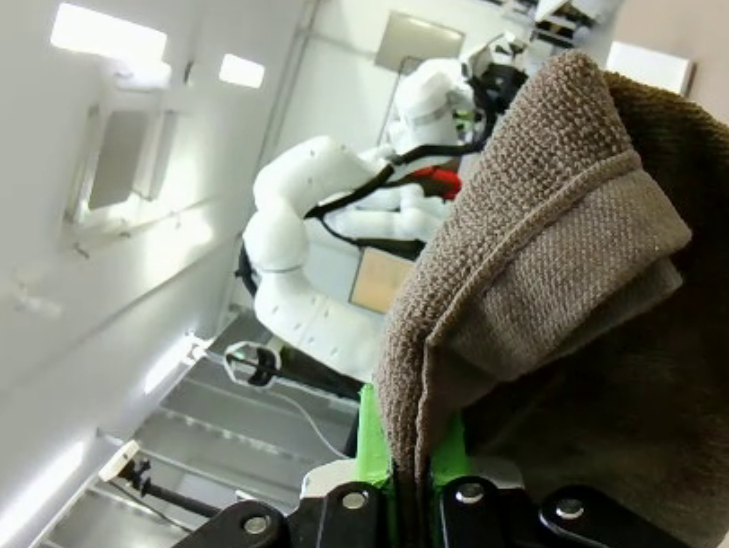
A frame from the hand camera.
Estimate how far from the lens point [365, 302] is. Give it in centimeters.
362.9 centimeters
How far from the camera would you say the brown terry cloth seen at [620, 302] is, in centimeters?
10.5 centimeters
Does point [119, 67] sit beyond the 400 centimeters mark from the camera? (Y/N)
N
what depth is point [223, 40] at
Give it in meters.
3.886 meters
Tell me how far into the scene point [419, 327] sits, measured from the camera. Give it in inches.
4.3 inches
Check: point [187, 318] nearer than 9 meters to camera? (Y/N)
Y
